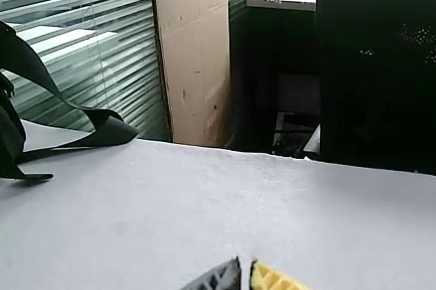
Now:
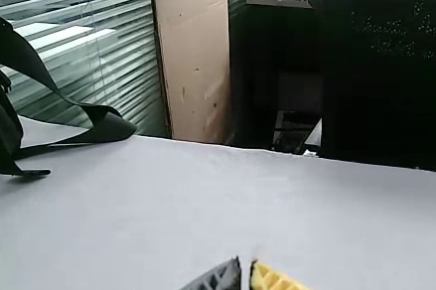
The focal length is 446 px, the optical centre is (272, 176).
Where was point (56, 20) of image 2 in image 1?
[58, 23]
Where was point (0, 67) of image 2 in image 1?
[3, 71]
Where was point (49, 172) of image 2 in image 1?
[51, 176]
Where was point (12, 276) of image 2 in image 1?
[16, 279]
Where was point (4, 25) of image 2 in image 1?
[7, 30]
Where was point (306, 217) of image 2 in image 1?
[306, 220]
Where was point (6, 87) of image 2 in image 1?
[9, 92]
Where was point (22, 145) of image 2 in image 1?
[24, 149]
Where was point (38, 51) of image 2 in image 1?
[40, 54]
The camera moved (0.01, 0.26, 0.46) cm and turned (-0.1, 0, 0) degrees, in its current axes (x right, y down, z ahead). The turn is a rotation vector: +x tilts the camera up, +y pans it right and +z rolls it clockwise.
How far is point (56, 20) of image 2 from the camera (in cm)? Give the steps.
In image 1: (58, 23)
Lens distortion: small
With the camera's turn undone = (58, 23) rotated by (0.1, 0, 0) degrees = (58, 22)
Parallax in x = 58 - 56 = 2 px, too small to triangulate
Estimated depth: about 72.2 cm
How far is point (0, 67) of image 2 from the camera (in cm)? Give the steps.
In image 1: (3, 71)
Lens distortion: small
With the camera's turn undone = (3, 71) rotated by (0.1, 0, 0) degrees = (3, 70)
Parallax in x = 3 - 0 = 3 px, too small to triangulate
Estimated depth: about 47.0 cm
